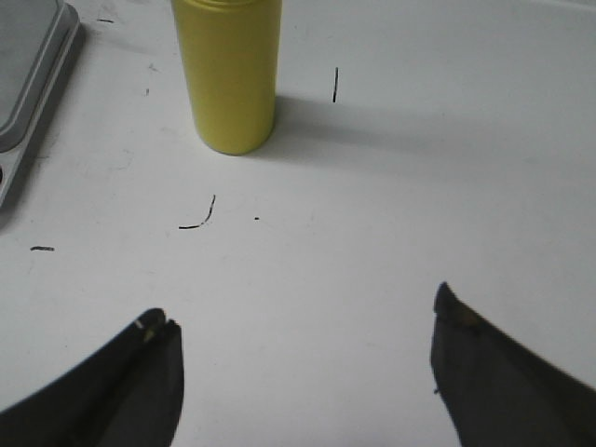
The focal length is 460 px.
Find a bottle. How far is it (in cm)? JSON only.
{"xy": [228, 37], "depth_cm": 25.4}
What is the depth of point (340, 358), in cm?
30.6
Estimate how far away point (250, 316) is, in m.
0.313
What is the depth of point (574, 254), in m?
0.352
